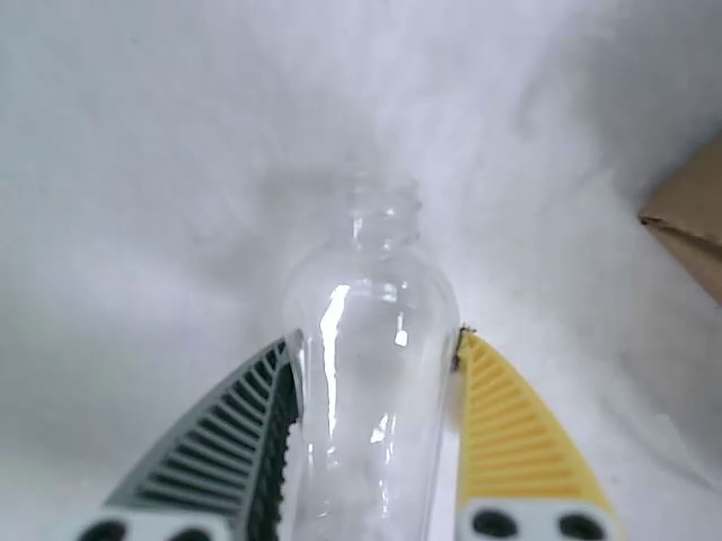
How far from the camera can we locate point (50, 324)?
0.144m

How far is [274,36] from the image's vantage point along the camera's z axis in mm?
110

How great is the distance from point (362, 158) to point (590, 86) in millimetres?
54

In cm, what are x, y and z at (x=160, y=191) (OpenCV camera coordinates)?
(-4.8, -1.9, 12.8)

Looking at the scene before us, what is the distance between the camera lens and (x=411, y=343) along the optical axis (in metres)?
0.126

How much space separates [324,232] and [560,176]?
0.059 metres

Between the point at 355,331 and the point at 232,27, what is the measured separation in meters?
0.074

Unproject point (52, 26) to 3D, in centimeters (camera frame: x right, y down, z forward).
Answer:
(-6.6, -5.3, 11.3)

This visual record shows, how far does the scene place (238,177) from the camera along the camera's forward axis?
4.96 inches

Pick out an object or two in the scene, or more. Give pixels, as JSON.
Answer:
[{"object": "clear plastic bottle", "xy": [372, 292]}]

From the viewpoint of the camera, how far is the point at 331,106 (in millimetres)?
117

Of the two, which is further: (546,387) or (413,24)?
(546,387)

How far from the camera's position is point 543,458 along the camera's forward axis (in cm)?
8.7

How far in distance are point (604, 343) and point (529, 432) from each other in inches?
2.58

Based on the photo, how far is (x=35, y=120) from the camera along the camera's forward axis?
4.78 inches

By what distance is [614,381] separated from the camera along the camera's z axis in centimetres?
15.0
